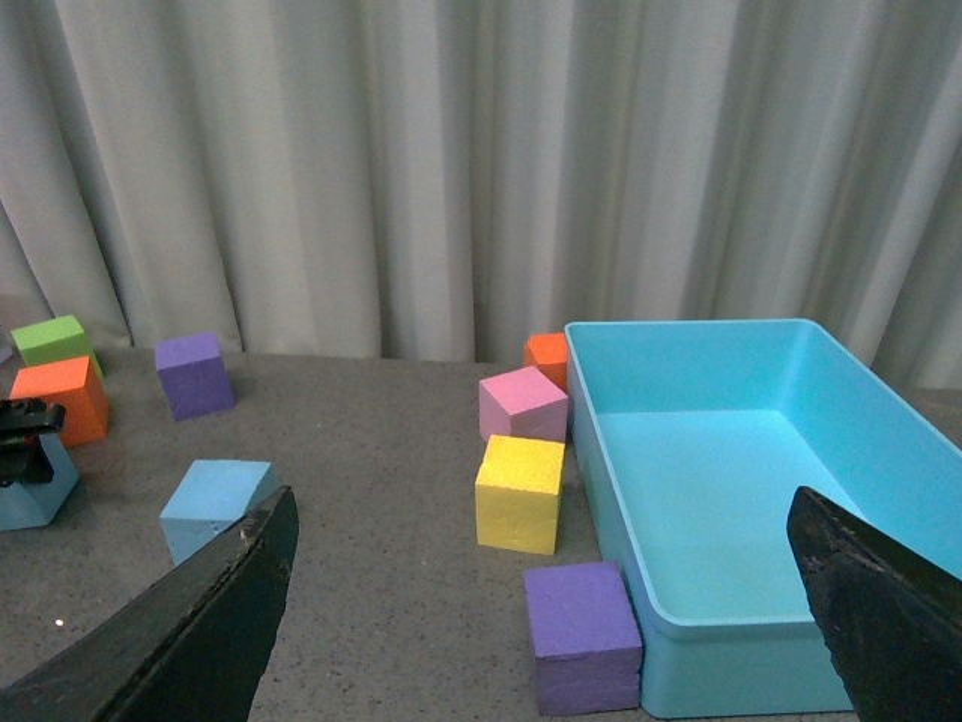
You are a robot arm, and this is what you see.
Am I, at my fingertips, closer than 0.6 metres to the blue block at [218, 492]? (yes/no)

yes

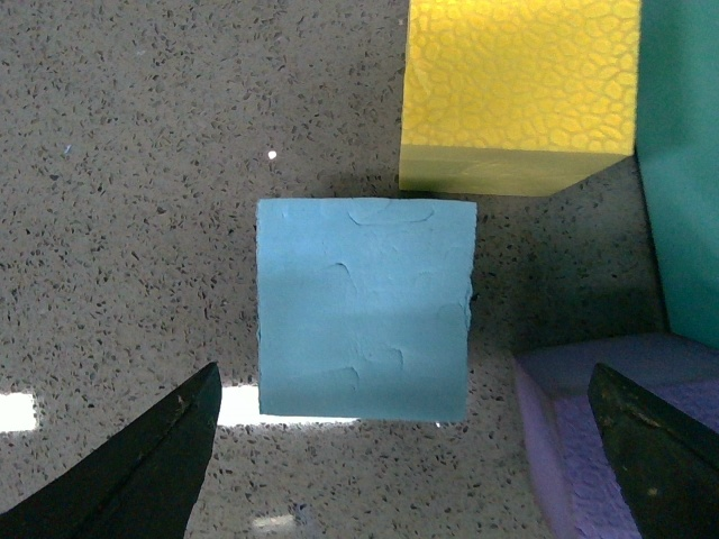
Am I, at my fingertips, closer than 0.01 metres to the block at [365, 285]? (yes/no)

no

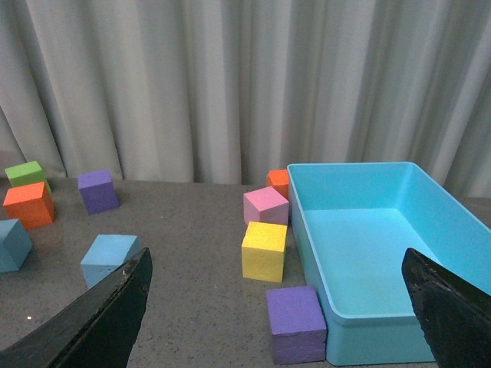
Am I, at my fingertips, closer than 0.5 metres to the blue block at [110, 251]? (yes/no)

yes

